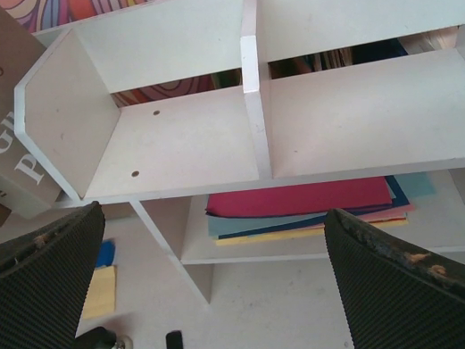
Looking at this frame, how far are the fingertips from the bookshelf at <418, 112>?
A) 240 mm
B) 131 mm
A)
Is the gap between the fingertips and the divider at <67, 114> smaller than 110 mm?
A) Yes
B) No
B)
